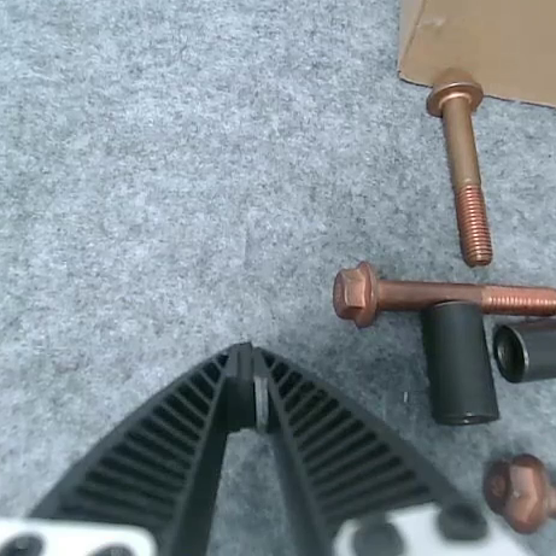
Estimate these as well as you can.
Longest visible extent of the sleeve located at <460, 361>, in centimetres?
3.5 centimetres
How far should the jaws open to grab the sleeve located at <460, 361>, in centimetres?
1.9 centimetres
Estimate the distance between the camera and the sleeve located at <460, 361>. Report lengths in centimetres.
15.8 centimetres
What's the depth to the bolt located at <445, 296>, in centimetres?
17.2 centimetres
